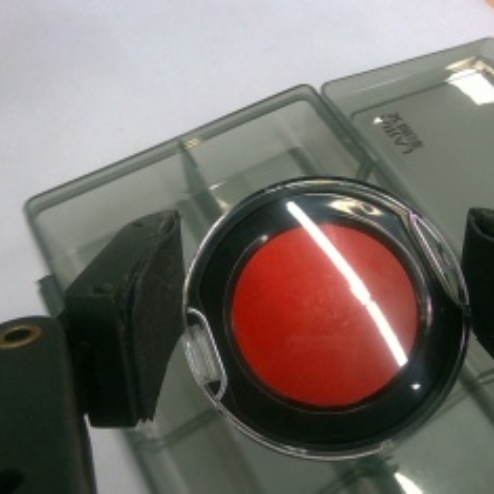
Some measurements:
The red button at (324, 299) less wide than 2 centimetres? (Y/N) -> N
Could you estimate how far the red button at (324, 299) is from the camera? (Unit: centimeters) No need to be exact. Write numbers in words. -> Nine centimetres
